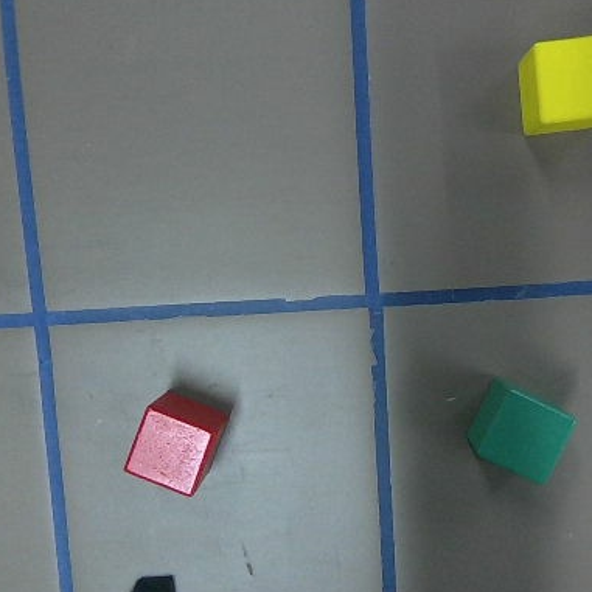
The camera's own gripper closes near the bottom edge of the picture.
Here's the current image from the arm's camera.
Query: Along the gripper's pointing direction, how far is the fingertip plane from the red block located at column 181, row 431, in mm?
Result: Roughly 308 millimeters.
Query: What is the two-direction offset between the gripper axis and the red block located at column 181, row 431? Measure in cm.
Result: In the gripper's frame, pointing the fingers straight at the red block located at column 181, row 431 calls for a shift of 11.6 centimeters to the left and 4.4 centimeters down.
